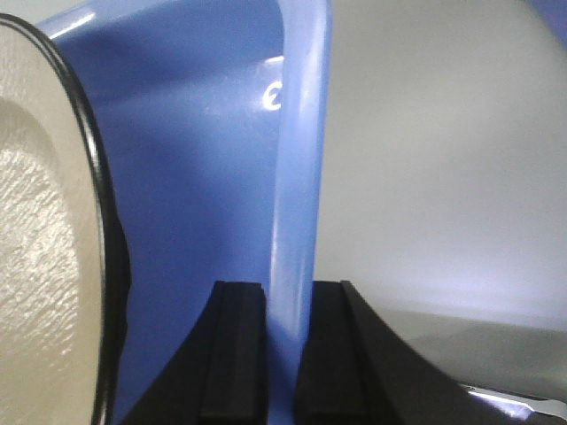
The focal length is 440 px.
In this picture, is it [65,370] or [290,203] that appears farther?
[65,370]

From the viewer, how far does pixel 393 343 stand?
3.28 inches

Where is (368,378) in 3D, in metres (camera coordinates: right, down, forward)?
(0.014, 0.030, 0.074)

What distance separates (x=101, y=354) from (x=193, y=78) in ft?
0.478

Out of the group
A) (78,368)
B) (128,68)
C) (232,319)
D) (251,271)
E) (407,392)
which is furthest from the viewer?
(128,68)

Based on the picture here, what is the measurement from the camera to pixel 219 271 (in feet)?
0.619

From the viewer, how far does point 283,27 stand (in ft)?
0.444

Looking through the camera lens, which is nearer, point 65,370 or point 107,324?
point 107,324

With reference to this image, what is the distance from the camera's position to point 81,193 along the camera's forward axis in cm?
13.7

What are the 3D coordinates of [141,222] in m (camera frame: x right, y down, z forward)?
(-0.070, 0.012, 0.216)

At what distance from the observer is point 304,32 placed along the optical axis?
0.122m

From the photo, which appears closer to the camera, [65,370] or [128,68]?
[65,370]

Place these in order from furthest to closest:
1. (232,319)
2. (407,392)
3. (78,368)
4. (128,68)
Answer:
(128,68), (78,368), (232,319), (407,392)

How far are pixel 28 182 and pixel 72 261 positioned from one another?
1.76 inches

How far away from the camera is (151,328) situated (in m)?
0.183

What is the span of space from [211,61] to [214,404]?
0.174 metres

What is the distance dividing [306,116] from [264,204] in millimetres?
55

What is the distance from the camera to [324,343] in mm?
87

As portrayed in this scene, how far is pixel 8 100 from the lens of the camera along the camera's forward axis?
0.185 metres

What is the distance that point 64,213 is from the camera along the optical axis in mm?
182

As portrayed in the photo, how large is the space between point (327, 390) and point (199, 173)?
5.67 inches

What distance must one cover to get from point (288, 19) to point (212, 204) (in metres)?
0.091

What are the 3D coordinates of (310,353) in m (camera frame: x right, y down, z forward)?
(0.005, 0.030, 0.085)
